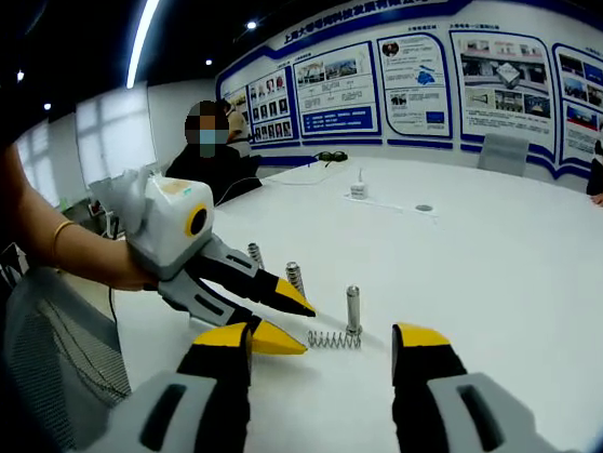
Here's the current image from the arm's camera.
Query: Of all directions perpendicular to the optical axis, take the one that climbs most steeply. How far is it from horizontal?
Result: 66 deg
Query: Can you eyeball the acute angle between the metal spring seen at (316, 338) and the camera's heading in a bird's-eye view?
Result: 75 deg
